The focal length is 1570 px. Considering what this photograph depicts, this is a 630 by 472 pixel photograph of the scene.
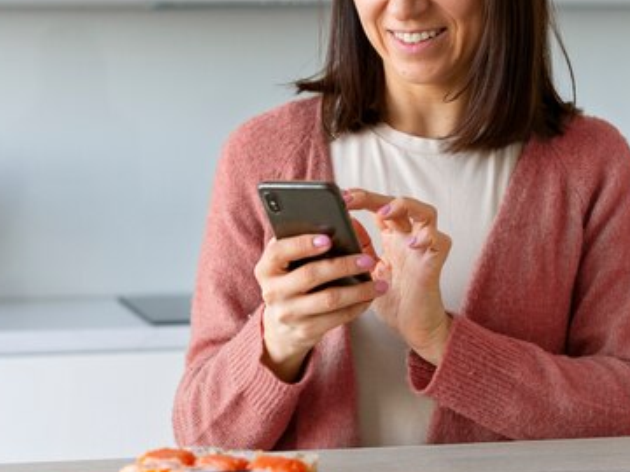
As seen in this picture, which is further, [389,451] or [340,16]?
[340,16]

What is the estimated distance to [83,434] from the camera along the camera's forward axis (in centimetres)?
260

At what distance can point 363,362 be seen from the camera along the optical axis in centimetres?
163

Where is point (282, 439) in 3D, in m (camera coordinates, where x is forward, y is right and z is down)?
(1.62, -0.03, 0.21)

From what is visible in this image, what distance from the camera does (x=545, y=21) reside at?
170 centimetres

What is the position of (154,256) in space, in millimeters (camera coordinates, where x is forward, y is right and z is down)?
(3136, -320, 40)

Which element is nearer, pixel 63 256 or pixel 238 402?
pixel 238 402

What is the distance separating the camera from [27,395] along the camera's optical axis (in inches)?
101

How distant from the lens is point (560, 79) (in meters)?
3.27

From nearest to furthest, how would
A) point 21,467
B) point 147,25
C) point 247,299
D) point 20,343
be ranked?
point 21,467
point 247,299
point 20,343
point 147,25

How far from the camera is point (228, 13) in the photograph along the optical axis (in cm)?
314

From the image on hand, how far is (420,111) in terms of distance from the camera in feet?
5.71

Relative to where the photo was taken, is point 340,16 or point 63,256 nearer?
point 340,16

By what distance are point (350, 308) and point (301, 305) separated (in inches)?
1.8

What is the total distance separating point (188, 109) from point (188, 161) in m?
0.11

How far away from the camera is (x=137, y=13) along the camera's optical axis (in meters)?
3.10

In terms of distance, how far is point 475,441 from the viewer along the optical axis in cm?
161

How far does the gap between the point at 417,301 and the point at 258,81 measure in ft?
5.68

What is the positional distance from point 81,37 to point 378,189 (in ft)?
4.98

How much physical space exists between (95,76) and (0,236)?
14.5 inches

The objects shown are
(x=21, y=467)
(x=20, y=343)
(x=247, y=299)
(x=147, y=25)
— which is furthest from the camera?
(x=147, y=25)

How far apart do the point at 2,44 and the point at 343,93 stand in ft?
4.86

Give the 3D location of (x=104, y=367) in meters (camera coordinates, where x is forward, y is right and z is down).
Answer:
(2.60, -0.35, 0.22)
